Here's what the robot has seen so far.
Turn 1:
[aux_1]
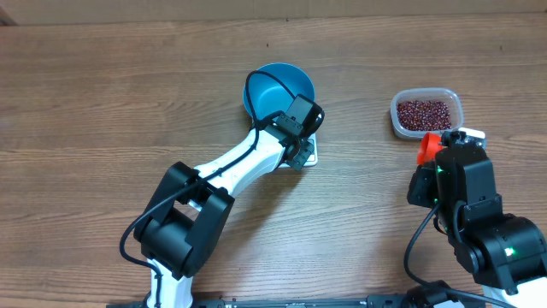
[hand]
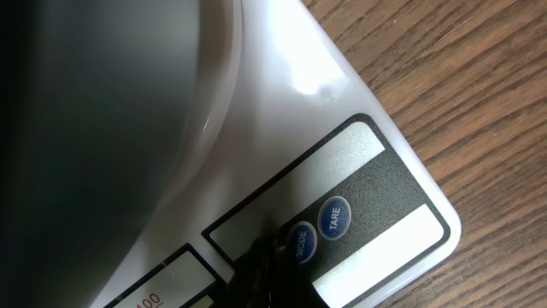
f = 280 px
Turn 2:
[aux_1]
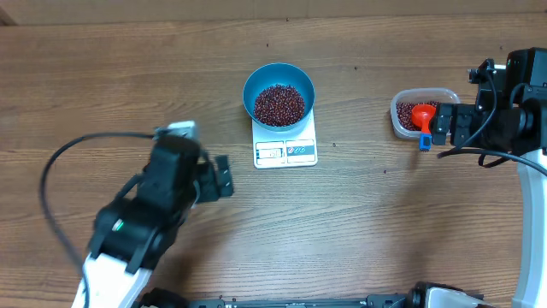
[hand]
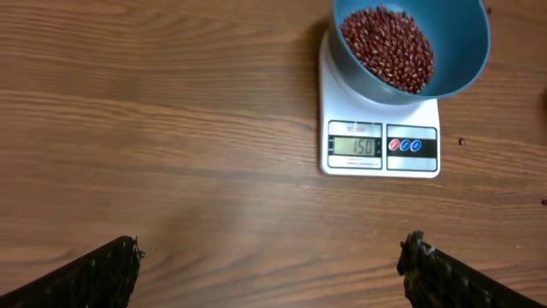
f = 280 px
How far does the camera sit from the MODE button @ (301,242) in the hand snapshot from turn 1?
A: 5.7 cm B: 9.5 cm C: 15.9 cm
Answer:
B: 9.5 cm
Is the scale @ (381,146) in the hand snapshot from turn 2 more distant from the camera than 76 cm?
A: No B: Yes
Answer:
A: No
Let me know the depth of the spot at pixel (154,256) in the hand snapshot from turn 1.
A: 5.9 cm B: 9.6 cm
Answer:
B: 9.6 cm
